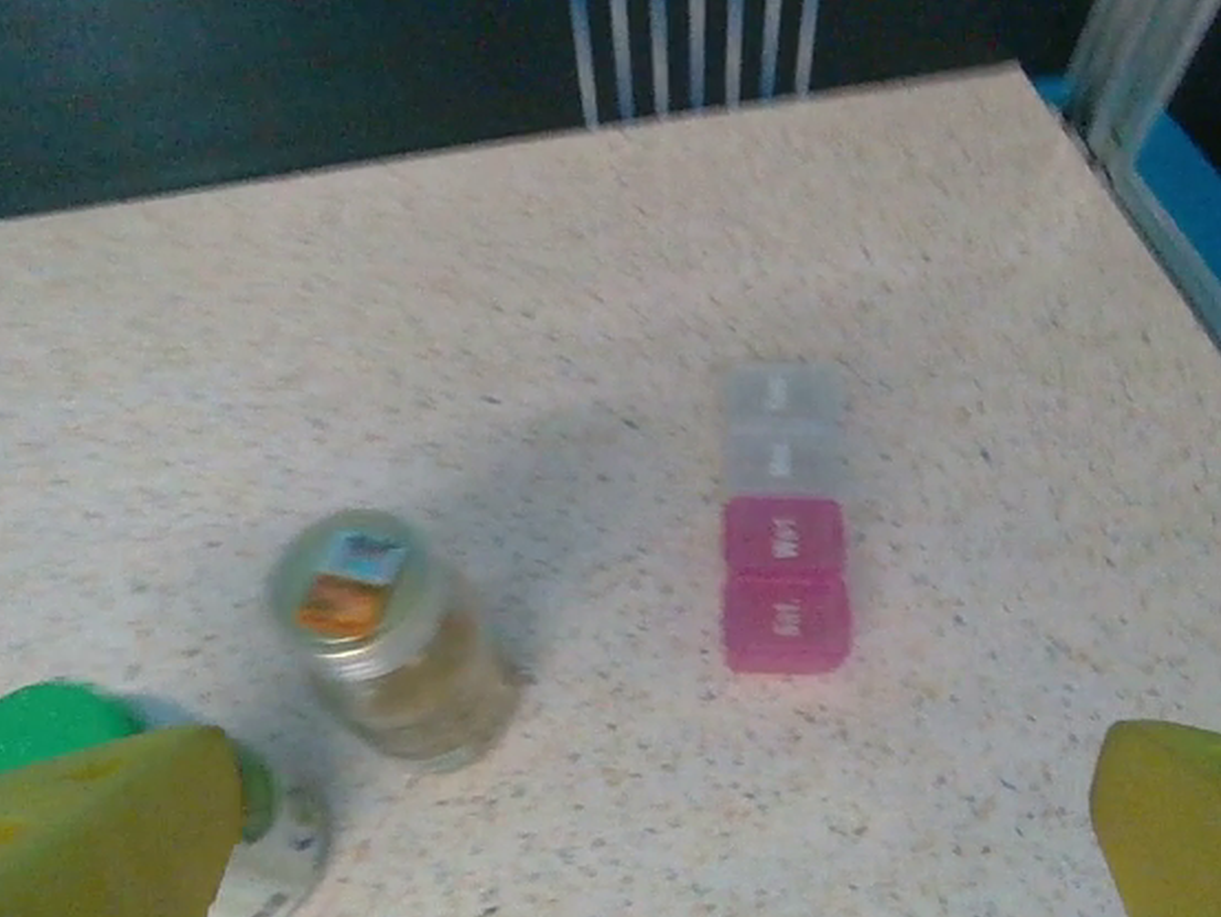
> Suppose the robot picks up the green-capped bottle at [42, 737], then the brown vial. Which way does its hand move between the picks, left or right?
right
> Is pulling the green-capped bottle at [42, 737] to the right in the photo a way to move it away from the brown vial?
no
